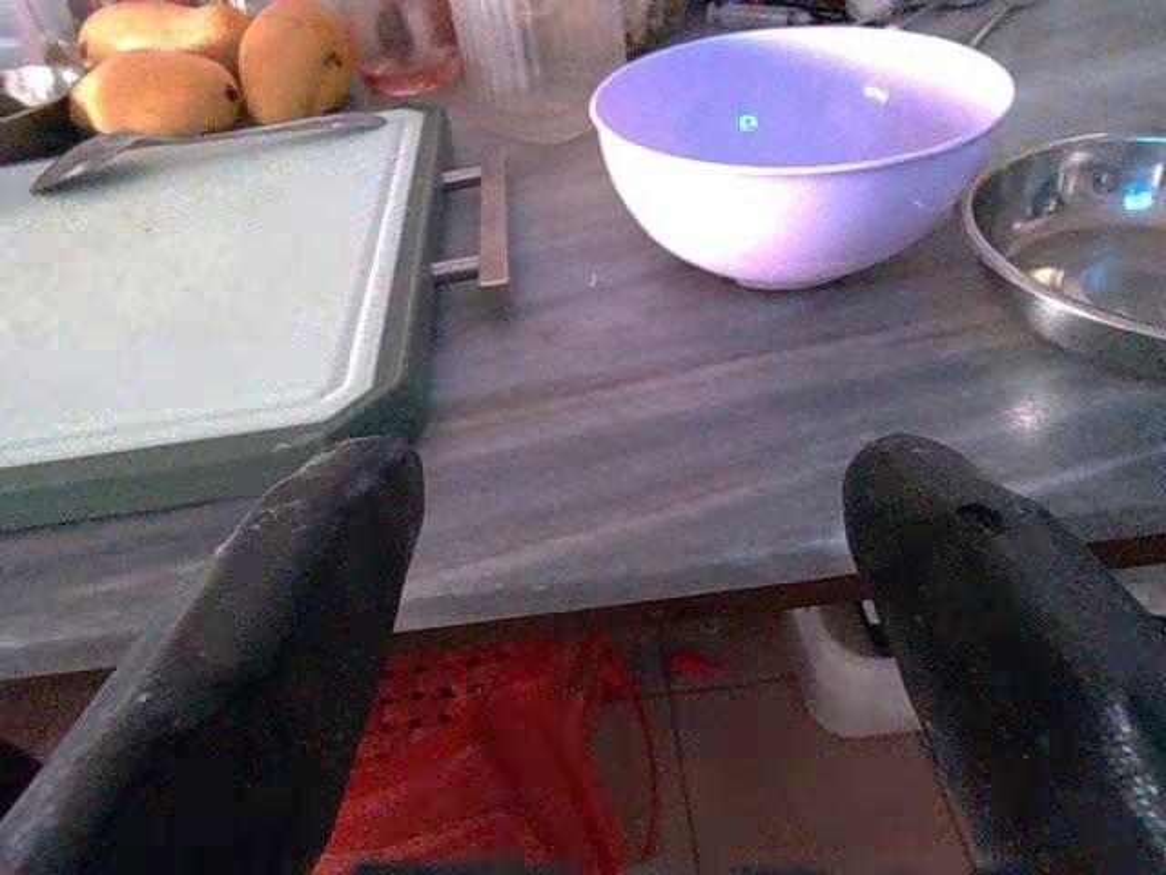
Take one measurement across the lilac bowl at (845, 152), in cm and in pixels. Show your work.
Actual size ≈ 11.3 cm
Opposite edges: (612, 176), (987, 138)
Size in the image = sqrt((987 - 612)^2 + (176 - 138)^2) = 377 px
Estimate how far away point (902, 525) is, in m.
0.086
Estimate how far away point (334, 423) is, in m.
0.213
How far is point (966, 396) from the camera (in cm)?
22.2
